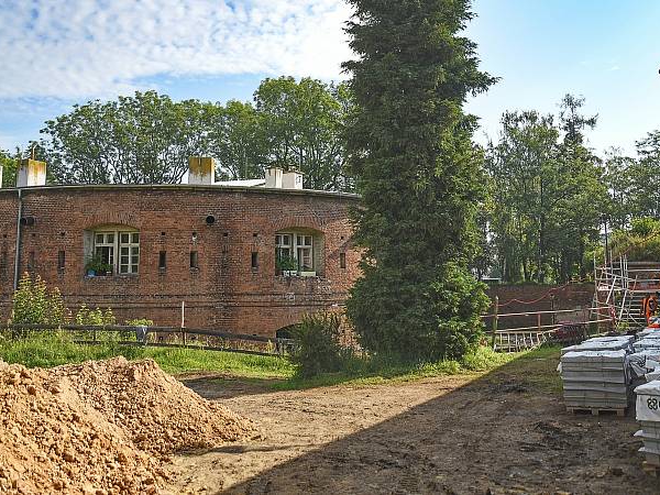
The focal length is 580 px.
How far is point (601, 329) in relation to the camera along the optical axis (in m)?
22.2

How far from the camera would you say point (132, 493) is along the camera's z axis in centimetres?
583

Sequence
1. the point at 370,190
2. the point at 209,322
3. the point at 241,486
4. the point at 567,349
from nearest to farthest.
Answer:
1. the point at 241,486
2. the point at 567,349
3. the point at 370,190
4. the point at 209,322

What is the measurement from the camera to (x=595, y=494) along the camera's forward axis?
16.9 ft

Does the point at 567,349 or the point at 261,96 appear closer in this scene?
the point at 567,349

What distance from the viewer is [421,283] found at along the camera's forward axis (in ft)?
45.4

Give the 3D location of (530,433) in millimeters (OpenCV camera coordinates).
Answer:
(2670, 2478, 7594)

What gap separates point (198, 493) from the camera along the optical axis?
595cm

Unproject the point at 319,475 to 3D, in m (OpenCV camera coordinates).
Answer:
(-0.11, 2.46, 6.30)

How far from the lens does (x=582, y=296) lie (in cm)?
2979

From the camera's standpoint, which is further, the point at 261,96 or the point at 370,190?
the point at 261,96

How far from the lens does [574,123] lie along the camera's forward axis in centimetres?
4448

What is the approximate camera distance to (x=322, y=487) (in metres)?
5.90

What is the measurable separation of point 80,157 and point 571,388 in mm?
41643

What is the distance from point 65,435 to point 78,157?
40.8 m

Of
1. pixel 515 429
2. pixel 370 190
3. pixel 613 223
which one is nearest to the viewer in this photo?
pixel 515 429

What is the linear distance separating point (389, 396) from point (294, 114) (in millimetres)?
31457

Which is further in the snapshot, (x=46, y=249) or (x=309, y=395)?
(x=46, y=249)

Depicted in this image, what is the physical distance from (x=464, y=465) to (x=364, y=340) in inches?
314

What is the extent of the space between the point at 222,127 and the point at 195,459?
38027mm

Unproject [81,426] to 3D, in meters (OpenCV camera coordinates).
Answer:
(-2.73, 1.97, 6.61)

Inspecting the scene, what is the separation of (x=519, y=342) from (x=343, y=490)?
15.5 m

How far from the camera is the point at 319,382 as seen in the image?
42.1ft
